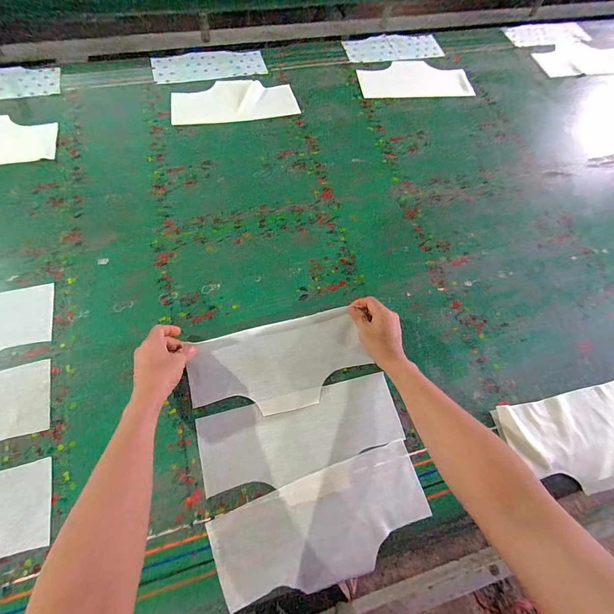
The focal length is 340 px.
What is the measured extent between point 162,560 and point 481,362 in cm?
57.2

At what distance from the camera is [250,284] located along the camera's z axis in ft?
2.09

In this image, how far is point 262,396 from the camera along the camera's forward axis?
54.6cm

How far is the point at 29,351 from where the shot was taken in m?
0.56

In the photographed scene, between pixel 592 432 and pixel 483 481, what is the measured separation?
0.31 metres

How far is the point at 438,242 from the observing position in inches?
27.55

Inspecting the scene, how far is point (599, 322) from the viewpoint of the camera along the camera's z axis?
63.4 centimetres

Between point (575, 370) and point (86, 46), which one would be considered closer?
point (575, 370)

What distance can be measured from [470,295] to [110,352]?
65.4 cm

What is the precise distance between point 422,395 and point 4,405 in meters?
0.64

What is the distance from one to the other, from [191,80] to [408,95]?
1.899 ft

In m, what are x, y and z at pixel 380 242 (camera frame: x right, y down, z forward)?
(0.151, -0.132, 0.692)

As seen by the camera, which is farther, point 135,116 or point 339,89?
point 339,89

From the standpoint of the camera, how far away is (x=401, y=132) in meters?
0.84

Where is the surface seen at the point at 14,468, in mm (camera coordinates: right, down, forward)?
(-417, 230, 481)

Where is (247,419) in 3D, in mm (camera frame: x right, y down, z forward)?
(-93, 176, 531)

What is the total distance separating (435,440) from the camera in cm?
43.4

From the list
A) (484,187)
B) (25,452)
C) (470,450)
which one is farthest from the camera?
(484,187)

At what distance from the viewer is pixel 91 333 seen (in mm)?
578

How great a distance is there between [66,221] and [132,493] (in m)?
0.56

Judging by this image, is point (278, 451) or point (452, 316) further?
point (452, 316)

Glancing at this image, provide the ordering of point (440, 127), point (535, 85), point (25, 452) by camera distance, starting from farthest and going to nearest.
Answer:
point (535, 85) → point (440, 127) → point (25, 452)

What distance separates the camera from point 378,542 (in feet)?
1.56
